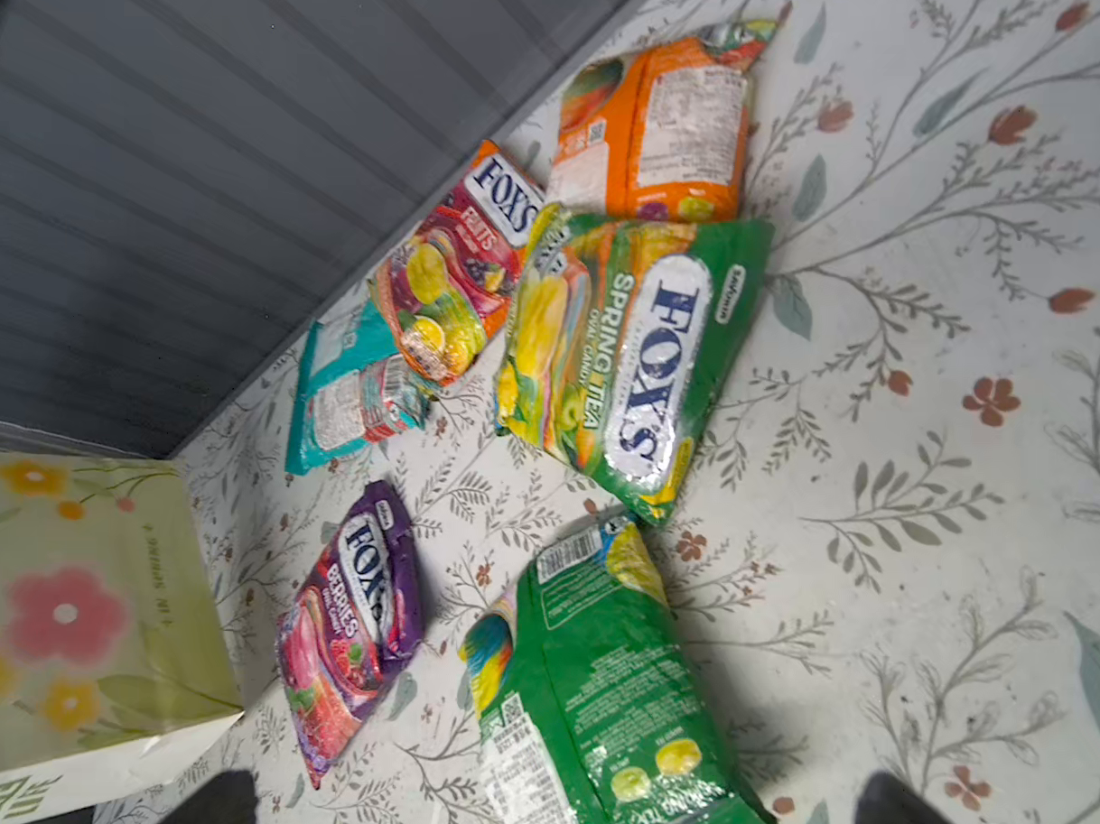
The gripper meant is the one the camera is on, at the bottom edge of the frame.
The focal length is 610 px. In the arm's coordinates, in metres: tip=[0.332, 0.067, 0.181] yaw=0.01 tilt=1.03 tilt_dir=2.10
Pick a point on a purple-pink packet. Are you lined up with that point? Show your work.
Purple-pink packet: at (355, 620)
Where the gripper would land if lowered straight down: (856, 747)
Offset right in the image ≈ -0.279 m
Offset up in the image ≈ 0.063 m
Image right, in the arm's axes = (cos(yaw), sin(yaw)) = (cos(0.01), sin(0.01)) = (1.000, 0.010)
Image up, in the arm's axes = (-sin(yaw), cos(yaw)) = (-0.010, 1.000)
Move = offset right × image right + offset up × image up = -0.279 × (1.000, 0.010) + 0.063 × (-0.010, 1.000) = (-0.280, 0.060) m
Goal = tip + move = (0.332, 0.067) + (-0.280, 0.060) = (0.052, 0.127) m
Length of the move = √((-0.280)² + 0.060²) = 0.286 m
Lined up (within 0.02 m)? 0.286 ≥ 0.02, so no
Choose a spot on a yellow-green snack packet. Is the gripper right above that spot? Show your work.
Yellow-green snack packet: at (619, 793)
Where the gripper would land if lowered straight down: (856, 747)
Offset right in the image ≈ -0.081 m
Offset up in the image ≈ -0.016 m
Image right, in the arm's axes = (cos(yaw), sin(yaw)) = (cos(0.01), sin(0.01)) = (1.000, 0.010)
Image up, in the arm's axes = (-sin(yaw), cos(yaw)) = (-0.010, 1.000)
Move = offset right × image right + offset up × image up = -0.081 × (1.000, 0.010) + (-0.016) × (-0.010, 1.000) = (-0.081, -0.017) m
Goal = tip + move = (0.332, 0.067) + (-0.081, -0.017) = (0.251, 0.050) m
Length of the move = √((-0.081)² + (-0.017)²) = 0.083 m
Lined up (within 0.02 m)? 0.083 ≥ 0.02, so no
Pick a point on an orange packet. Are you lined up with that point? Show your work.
Orange packet: at (656, 108)
Where the gripper would land if lowered straight down: (856, 747)
Offset right in the image ≈ -0.037 m
Offset up in the image ≈ 0.287 m
Image right, in the arm's axes = (cos(yaw), sin(yaw)) = (cos(0.01), sin(0.01)) = (1.000, 0.010)
Image up, in the arm's axes = (-sin(yaw), cos(yaw)) = (-0.010, 1.000)
Move = offset right × image right + offset up × image up = -0.037 × (1.000, 0.010) + 0.287 × (-0.010, 1.000) = (-0.040, 0.287) m
Goal = tip + move = (0.332, 0.067) + (-0.040, 0.287) = (0.292, 0.354) m
Length of the move = √((-0.040)² + 0.287²) = 0.290 m
Lined up (within 0.02 m)? 0.290 ≥ 0.02, so no
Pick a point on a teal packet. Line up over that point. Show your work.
Teal packet: at (361, 398)
Where the gripper would land if lowered straight down: (856, 747)
Offset right in the image ≈ -0.303 m
Offset up in the image ≈ 0.218 m
Image right, in the arm's axes = (cos(yaw), sin(yaw)) = (cos(0.01), sin(0.01)) = (1.000, 0.010)
Image up, in the arm's axes = (-sin(yaw), cos(yaw)) = (-0.010, 1.000)
Move = offset right × image right + offset up × image up = -0.303 × (1.000, 0.010) + 0.218 × (-0.010, 1.000) = (-0.305, 0.215) m
Goal = tip + move = (0.332, 0.067) + (-0.305, 0.215) = (0.027, 0.282) m
Length of the move = √((-0.305)² + 0.215²) = 0.373 m
Lined up to begin with (within 0.02 m)? 0.373 ≥ 0.02, so no
